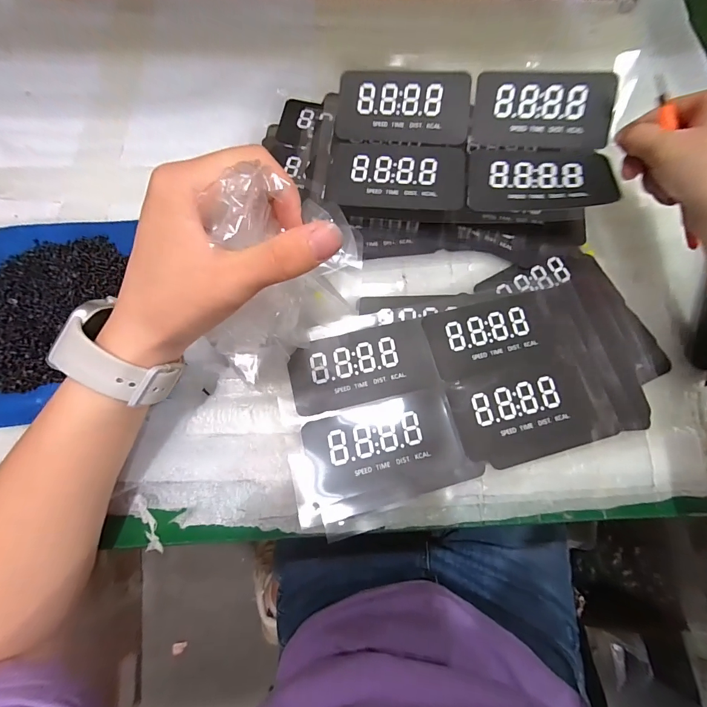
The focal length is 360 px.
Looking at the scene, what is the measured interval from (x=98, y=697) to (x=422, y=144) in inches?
45.07

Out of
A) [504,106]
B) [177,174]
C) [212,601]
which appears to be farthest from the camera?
[212,601]

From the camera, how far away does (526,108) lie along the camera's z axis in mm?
303

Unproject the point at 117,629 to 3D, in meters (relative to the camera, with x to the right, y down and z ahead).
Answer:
(-0.526, 0.615, 0.812)

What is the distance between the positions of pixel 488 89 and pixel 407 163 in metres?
0.089

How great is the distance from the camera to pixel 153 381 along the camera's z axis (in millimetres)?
183

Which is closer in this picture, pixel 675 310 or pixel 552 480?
pixel 552 480

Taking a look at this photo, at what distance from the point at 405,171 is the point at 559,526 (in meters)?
0.451

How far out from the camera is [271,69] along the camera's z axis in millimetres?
384

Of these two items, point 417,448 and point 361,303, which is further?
point 361,303

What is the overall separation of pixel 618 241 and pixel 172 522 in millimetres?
440

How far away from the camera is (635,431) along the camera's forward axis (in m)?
0.288

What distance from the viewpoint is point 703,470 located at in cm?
28.4

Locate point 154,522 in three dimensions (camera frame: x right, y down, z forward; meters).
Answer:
(-0.141, 0.120, 0.258)

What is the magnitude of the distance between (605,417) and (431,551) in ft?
0.962

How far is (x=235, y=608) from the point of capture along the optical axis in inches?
36.09

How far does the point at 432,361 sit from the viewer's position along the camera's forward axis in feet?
0.967

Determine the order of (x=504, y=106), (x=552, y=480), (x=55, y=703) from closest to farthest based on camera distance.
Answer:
(x=55, y=703) → (x=552, y=480) → (x=504, y=106)

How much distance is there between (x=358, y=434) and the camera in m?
0.274

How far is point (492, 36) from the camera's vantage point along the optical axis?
0.463 meters

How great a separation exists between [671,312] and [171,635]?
1167 mm

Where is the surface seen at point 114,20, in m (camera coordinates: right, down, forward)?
(-0.259, -0.360, 0.393)

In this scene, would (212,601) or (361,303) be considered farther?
(212,601)
